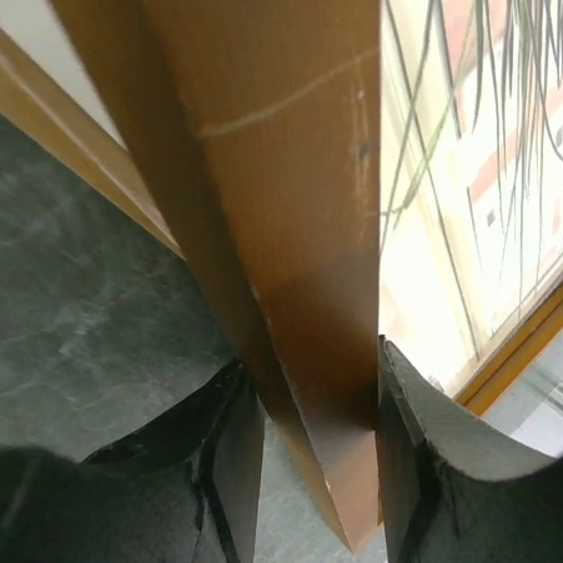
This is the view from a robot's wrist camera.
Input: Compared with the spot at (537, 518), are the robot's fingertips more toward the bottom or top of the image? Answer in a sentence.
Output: The robot's fingertips are closer to the top edge than the spot at (537, 518).
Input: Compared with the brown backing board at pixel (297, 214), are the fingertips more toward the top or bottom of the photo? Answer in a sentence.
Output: The fingertips are closer to the bottom edge than the brown backing board at pixel (297, 214).
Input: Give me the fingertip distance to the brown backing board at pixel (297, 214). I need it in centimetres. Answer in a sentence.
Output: The separation between the fingertips and the brown backing board at pixel (297, 214) measures 8.1cm.
